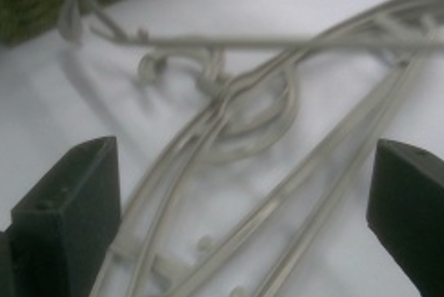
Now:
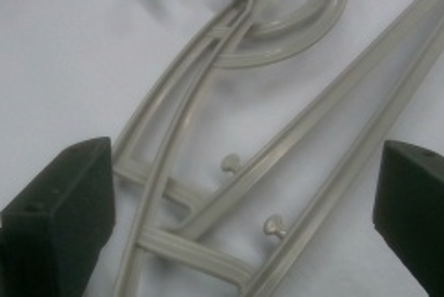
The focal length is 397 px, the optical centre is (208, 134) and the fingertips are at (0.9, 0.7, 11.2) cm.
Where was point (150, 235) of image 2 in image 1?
out of view
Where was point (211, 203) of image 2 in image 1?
[190, 275]
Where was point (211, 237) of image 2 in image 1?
out of view
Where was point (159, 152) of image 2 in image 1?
[150, 229]
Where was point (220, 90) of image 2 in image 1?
[199, 180]
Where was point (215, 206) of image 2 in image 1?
[193, 278]
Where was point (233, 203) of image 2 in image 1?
[208, 275]
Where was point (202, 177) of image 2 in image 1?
[183, 253]
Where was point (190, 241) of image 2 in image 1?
out of view
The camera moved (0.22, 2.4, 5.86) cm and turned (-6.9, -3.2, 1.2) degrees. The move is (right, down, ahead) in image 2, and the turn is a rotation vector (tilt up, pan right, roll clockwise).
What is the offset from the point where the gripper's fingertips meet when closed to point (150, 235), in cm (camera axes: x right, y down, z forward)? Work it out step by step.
Match in image 1: out of view, so can't triangulate
Estimated depth ≈ 18.3 cm
Right of the camera = (x - centre x) × depth / focal length = (150 - 208) × 18.3 / 397 = -2.7 cm
Down from the camera = (y - centre y) × depth / focal length = (235 - 134) × 18.3 / 397 = 4.7 cm
Offset = (right, down, depth) - fingertips = (-2.7, 4.7, 18.3) - (0.9, 0.7, 11.2) = (-3.6, 4.0, 7.1) cm
If I closed now, would that point be between the fingertips? no
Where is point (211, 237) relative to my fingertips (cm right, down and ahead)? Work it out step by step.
Match in image 1: out of view, so can't triangulate
Estimated depth ≈ 19.1 cm
Right of the camera = (x - centre x) × depth / focal length = (211 - 208) × 19.1 / 397 = 0.1 cm
Down from the camera = (y - centre y) × depth / focal length = (237 - 134) × 19.1 / 397 = 5.0 cm
Offset = (right, down, depth) - fingertips = (0.1, 5.0, 19.1) - (0.9, 0.7, 11.2) = (-0.8, 4.3, 7.9) cm
If I closed now, would that point be between the fingertips? no
